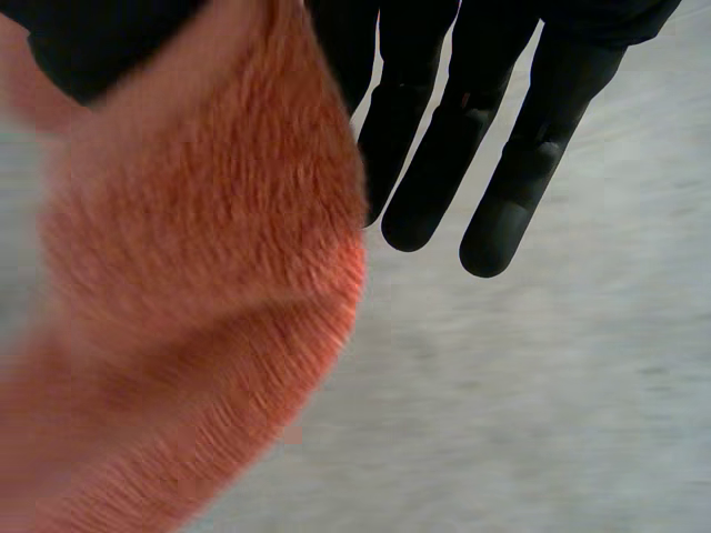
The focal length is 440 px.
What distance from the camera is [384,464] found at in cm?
51.8

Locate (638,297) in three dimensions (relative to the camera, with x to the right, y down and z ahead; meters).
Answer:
(0.405, 0.048, 0.613)

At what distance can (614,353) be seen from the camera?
0.586 m

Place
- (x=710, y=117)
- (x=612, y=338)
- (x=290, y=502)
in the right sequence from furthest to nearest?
1. (x=710, y=117)
2. (x=612, y=338)
3. (x=290, y=502)

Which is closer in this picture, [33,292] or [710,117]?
[33,292]

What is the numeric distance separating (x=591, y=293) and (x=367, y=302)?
0.317 metres

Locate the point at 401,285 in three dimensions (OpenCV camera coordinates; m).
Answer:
(0.066, 0.031, 0.583)

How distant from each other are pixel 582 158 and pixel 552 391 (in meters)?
0.357

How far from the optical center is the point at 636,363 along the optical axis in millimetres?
585

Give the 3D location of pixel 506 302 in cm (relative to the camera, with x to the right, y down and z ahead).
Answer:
(20.8, 5.4, 59.0)

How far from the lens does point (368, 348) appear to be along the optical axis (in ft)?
1.823

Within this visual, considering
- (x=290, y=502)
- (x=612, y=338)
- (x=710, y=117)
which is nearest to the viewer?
(x=290, y=502)

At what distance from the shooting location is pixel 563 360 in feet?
1.888

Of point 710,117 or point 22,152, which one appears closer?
point 22,152

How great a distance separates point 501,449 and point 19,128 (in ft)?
2.511

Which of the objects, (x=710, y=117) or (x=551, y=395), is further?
(x=710, y=117)

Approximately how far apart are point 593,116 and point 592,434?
48.1cm

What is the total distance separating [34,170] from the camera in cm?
58.1

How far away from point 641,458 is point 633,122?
0.505 metres

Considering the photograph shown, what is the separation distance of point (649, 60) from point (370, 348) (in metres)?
0.691

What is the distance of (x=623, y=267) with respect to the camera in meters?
0.625

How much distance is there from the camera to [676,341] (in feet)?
1.967

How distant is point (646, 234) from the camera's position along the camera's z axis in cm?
64.3
